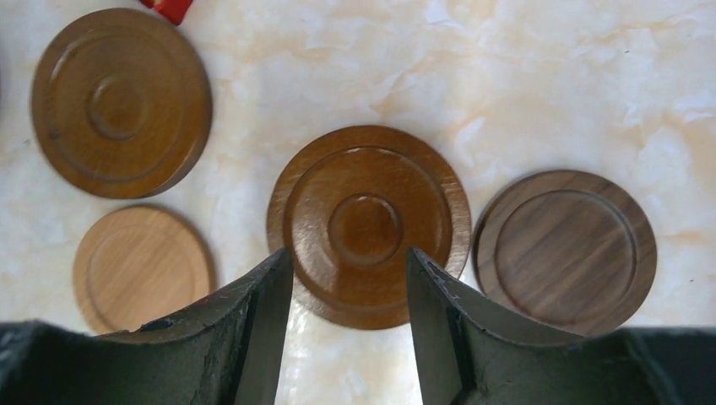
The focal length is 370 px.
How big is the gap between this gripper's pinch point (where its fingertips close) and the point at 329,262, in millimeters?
54

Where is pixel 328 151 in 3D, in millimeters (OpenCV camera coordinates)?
(-16, -29, 196)

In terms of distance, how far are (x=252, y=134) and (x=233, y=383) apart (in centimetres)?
16.0

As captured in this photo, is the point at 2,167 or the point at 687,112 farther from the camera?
the point at 2,167

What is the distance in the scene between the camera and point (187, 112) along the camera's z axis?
8.06 inches

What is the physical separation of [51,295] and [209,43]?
0.187 metres

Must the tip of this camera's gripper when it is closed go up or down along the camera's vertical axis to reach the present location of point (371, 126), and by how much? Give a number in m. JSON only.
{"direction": "up", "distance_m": 0.062}

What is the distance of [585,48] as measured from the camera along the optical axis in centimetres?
18.9

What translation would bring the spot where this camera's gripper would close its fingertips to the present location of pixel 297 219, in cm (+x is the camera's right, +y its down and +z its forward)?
(-2.9, -1.2, 5.2)

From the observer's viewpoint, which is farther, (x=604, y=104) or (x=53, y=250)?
(x=53, y=250)

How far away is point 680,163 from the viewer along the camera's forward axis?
0.607 feet

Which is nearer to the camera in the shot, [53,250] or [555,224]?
[555,224]

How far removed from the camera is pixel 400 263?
196 mm

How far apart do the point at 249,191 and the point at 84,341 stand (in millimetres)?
178

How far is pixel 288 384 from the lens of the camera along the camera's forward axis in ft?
0.697

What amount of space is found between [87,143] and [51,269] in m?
0.086

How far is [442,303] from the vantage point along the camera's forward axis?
0.089m

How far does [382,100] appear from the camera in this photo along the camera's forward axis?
7.94 inches

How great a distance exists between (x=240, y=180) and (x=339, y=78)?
81 millimetres

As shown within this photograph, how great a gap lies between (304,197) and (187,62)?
0.101 meters

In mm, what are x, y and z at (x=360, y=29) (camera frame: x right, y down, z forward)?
(1, -98, 202)

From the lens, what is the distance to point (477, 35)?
19.5 cm

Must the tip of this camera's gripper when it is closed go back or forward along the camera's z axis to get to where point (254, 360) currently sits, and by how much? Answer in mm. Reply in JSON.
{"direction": "back", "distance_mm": 58}

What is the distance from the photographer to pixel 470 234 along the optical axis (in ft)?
0.629

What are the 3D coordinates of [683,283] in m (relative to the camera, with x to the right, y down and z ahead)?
(0.168, 0.040, 0.186)
